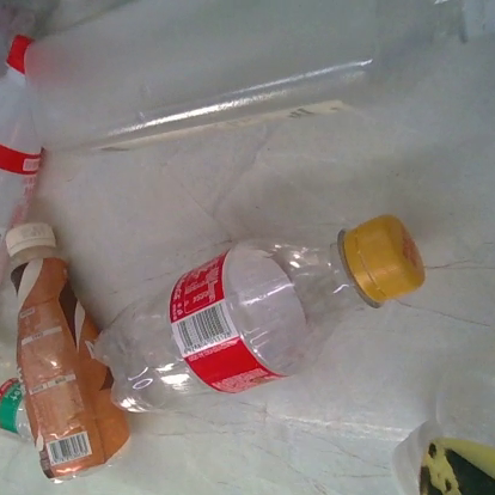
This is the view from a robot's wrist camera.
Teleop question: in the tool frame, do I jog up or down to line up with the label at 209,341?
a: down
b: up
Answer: a
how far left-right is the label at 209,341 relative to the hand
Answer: 1.1 centimeters to the right.
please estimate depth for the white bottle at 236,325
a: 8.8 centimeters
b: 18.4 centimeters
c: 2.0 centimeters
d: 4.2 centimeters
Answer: b
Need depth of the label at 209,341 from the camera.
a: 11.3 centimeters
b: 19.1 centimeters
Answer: b
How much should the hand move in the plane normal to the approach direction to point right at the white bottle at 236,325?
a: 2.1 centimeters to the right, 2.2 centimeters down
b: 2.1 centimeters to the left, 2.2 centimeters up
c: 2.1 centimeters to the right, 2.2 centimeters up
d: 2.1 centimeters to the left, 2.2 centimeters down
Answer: a
